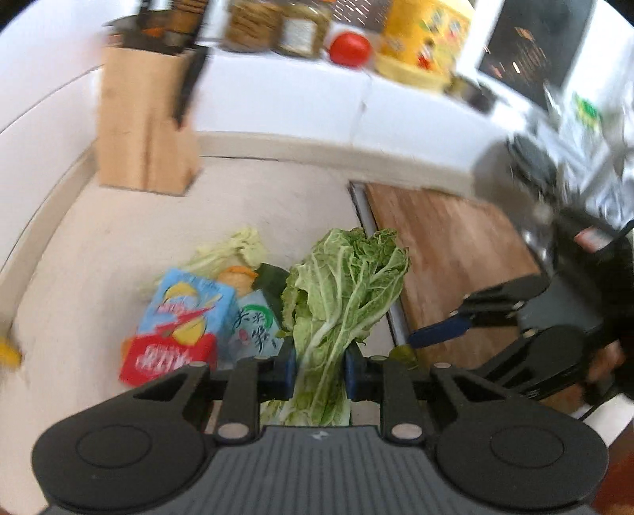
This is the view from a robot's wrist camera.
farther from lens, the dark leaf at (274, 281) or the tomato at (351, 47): tomato
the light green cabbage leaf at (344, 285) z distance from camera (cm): 14.0
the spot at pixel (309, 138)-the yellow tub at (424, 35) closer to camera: yellow tub at (424, 35)
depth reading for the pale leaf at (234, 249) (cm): 30.8
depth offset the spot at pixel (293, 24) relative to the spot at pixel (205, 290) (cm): 9.4
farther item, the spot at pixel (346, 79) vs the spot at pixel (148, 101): spot at pixel (346, 79)
